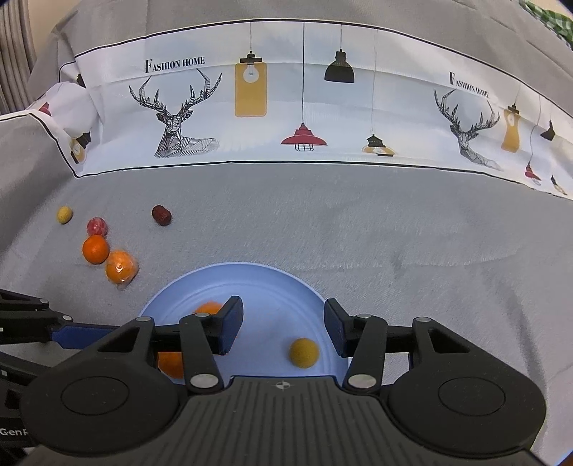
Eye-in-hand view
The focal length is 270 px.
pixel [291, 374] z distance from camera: 211 mm
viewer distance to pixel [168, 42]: 376 mm
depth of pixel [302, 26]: 369 mm
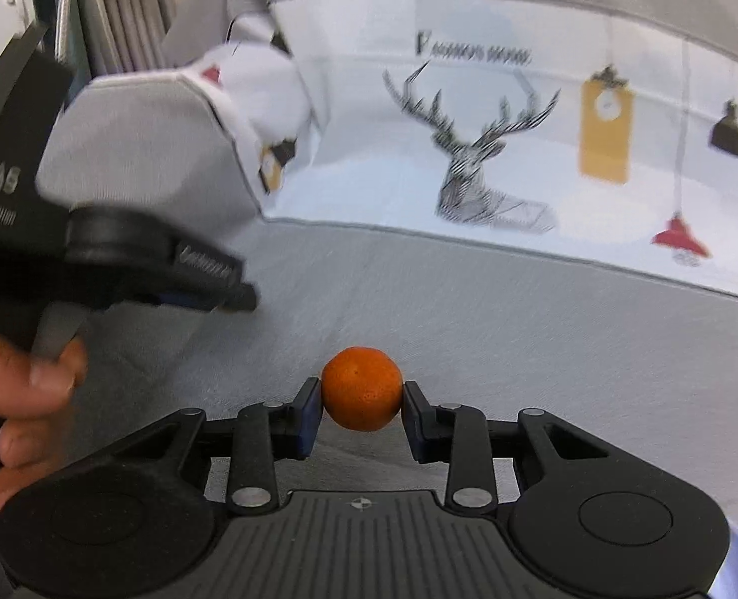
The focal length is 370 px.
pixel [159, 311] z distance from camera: 284 mm
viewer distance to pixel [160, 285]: 117 mm
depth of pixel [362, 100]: 375 mm
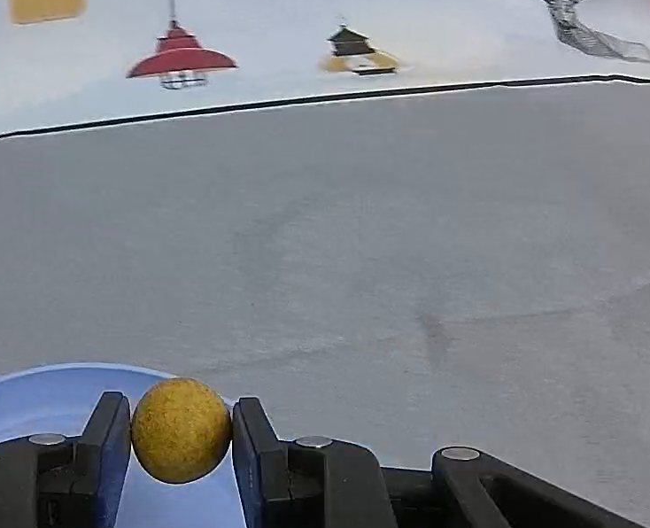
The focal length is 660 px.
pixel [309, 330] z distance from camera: 316 mm
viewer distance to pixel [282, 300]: 327 mm
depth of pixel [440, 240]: 367 mm
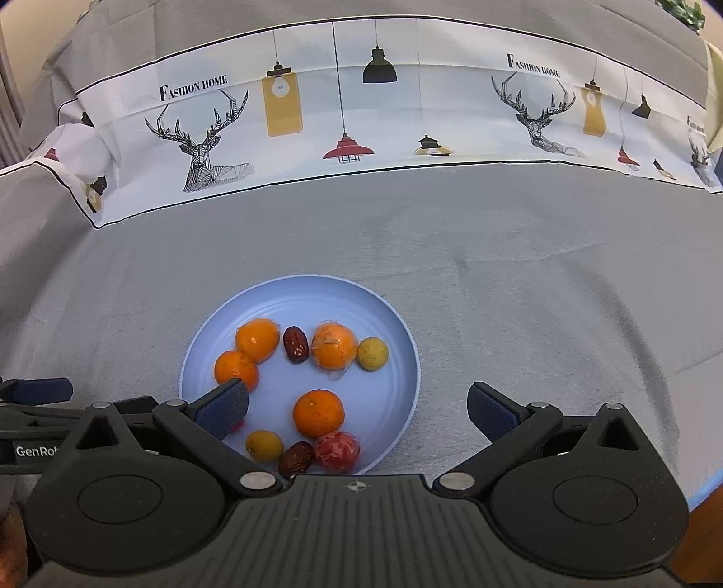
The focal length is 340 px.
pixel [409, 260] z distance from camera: 349 mm
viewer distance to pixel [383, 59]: 447 mm
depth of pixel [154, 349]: 296 mm
